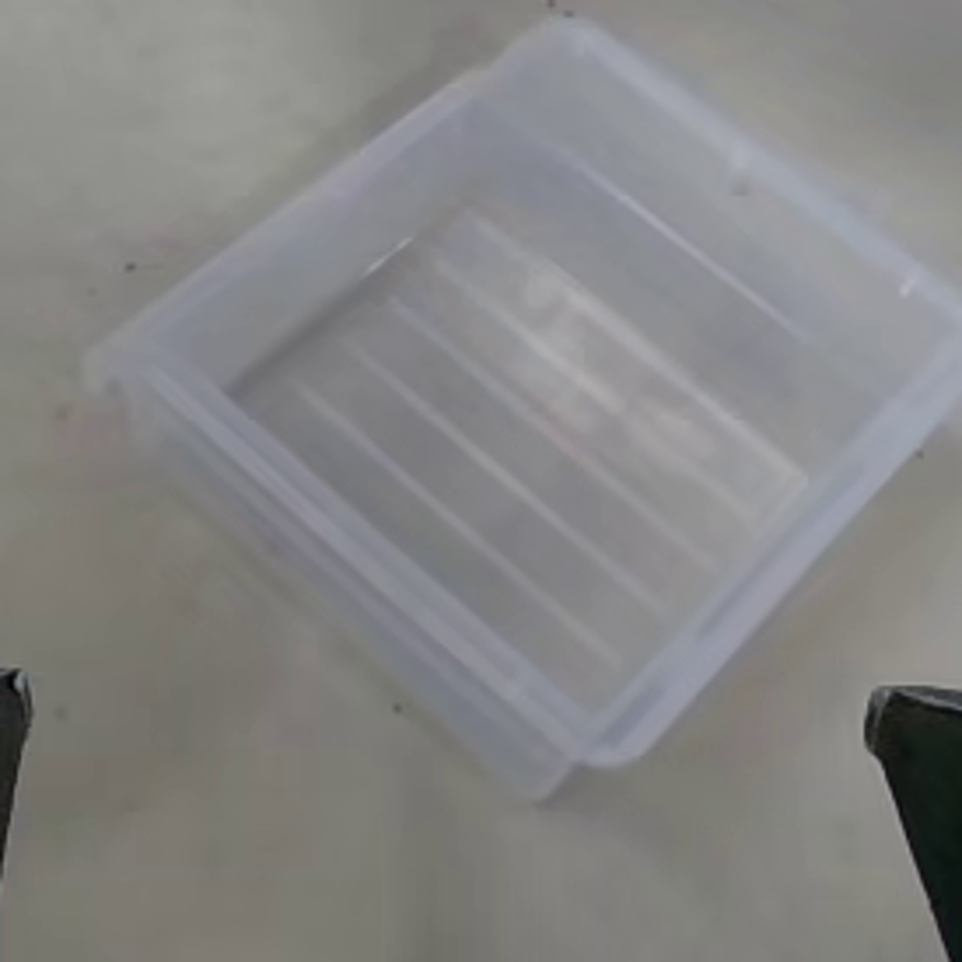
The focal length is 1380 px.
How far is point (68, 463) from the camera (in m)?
0.232
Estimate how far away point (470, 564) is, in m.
0.229
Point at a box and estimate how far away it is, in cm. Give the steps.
Position in the image: (557, 393)
Edges: (328, 173), (789, 592)
Span in the image = sqrt((789 - 328)^2 + (592 - 173)^2) = 623 px
Real span: about 11.1 cm
Depth = focal length * real span / span in the image = 1380 * 11.1 / 623 = 24.6 cm
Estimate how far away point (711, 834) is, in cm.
21.4
